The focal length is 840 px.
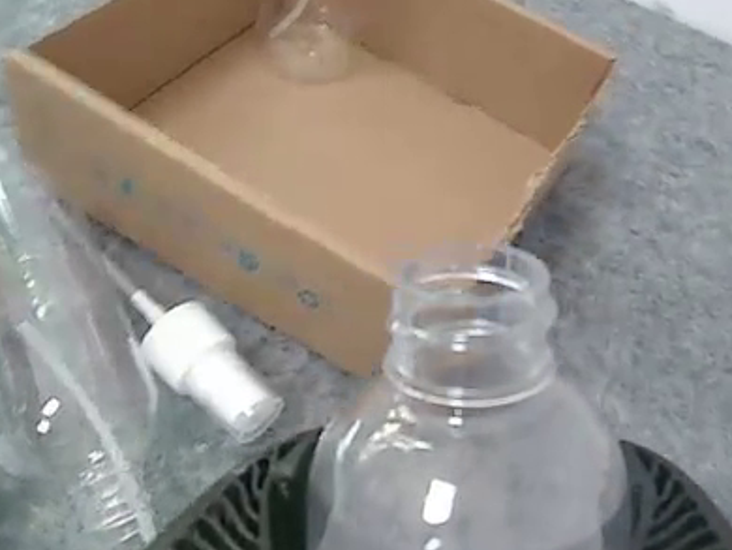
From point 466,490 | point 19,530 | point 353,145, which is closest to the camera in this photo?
point 466,490

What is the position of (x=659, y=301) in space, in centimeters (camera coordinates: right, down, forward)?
(11.5, 1.0, 32.1)

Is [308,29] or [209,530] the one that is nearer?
[209,530]

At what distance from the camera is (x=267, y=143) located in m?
0.343

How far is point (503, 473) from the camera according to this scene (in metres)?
0.102

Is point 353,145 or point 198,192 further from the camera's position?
point 353,145

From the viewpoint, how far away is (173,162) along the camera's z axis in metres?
0.256

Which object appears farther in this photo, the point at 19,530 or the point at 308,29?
the point at 308,29

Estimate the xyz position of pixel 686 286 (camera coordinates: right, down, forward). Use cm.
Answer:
(12.8, 0.4, 32.8)

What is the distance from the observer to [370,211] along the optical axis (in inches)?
12.91

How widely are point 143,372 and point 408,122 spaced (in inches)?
6.25

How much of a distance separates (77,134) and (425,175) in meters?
0.132

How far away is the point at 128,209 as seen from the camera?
28.8 cm

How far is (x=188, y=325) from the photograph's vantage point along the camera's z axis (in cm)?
25.9

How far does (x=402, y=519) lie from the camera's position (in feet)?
0.335

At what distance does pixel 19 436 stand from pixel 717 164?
309 mm

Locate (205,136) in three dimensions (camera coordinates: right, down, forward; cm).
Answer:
(-6.2, -5.4, 34.0)

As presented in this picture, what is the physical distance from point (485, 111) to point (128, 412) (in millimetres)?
202

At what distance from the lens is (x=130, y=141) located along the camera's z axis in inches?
10.29

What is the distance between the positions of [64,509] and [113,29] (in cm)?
16.6

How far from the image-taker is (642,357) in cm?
30.1

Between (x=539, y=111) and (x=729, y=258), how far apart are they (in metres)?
0.102

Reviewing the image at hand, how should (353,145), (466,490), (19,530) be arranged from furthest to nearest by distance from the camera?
(353,145) > (19,530) > (466,490)
